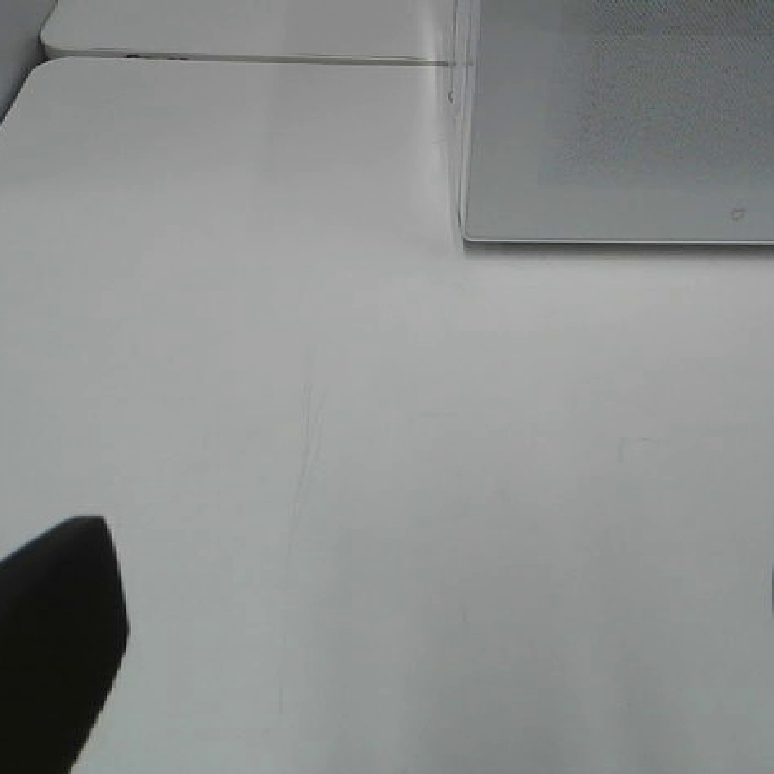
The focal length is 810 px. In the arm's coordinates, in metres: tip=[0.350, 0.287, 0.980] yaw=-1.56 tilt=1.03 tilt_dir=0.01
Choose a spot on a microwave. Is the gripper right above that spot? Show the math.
Microwave: pixel (614, 119)
Going straight down, the gripper lands: below the image
Gap right in the image ≈ 0.098 m
Gap up in the image ≈ 0.353 m
Image right, in the arm's axes = (cos(yaw), sin(yaw)) = (cos(-1.56), sin(-1.56)) = (0.011, -1.000)
Image up, in the arm's axes = (-sin(yaw), cos(yaw)) = (1.000, 0.011)
Move = gap right * image right + gap up * image up = 0.098 * (0.011, -1.000) + 0.353 * (1.000, 0.011) = (0.354, -0.094) m
Target = tip + move = (0.350, 0.287) + (0.354, -0.094) = (0.704, 0.193) m
Length of the move = sqrt(0.354^2 + (-0.094)^2) = 0.366 m
Lined up (within 0.02 m)? 0.366 >= 0.02, so no
